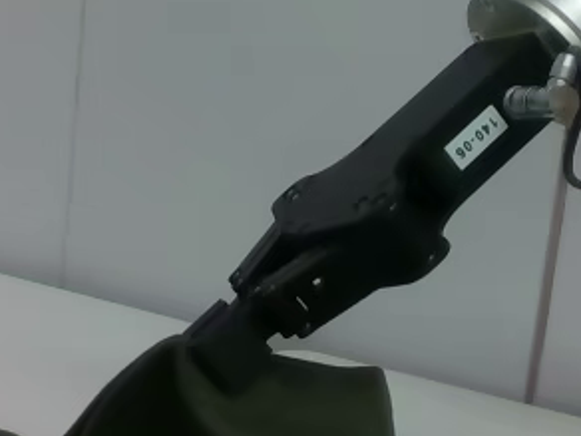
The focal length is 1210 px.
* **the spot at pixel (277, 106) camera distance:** 88.5 centimeters
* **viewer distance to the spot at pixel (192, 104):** 91.1 centimeters
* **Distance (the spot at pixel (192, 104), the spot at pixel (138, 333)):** 17.7 centimeters
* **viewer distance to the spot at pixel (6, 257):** 99.0 centimeters
